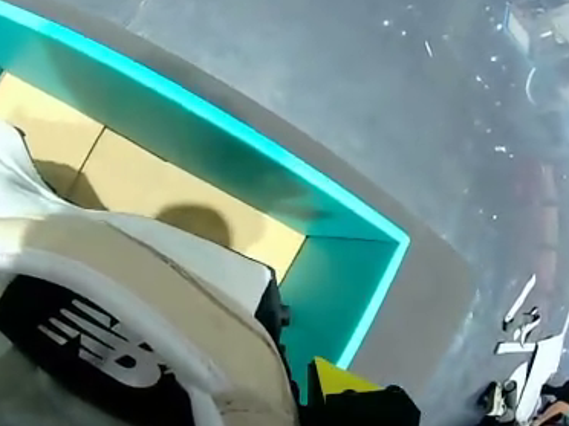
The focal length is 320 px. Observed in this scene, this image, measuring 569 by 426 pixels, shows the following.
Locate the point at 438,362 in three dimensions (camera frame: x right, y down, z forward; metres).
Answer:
(0.220, 0.209, 0.389)

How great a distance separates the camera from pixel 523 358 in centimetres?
177.2

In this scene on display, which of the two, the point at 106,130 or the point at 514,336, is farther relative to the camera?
the point at 514,336

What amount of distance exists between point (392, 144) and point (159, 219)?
1294mm

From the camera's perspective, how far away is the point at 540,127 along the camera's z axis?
194.7 cm

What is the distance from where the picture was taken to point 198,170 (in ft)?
0.807

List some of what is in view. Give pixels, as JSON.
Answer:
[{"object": "shoebox", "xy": [173, 83]}]

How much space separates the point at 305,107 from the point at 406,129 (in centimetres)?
51.3

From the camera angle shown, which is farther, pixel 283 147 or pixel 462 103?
pixel 462 103

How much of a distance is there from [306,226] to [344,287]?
0.074 meters

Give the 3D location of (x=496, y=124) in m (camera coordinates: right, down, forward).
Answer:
(1.328, -0.593, 1.688)

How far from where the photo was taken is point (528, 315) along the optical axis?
1.727 meters

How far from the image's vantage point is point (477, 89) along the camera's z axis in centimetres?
163.5

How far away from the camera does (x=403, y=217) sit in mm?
360

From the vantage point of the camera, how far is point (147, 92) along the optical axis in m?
0.144

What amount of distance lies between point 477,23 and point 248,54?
1.763m

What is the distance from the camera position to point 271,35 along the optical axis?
1.174 m

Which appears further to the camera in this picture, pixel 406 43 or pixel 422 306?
pixel 406 43
